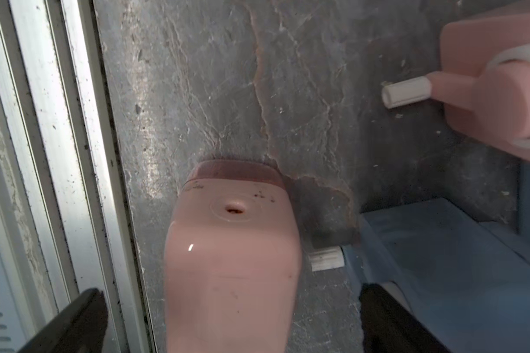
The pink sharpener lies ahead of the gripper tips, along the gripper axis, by 1.2 cm.
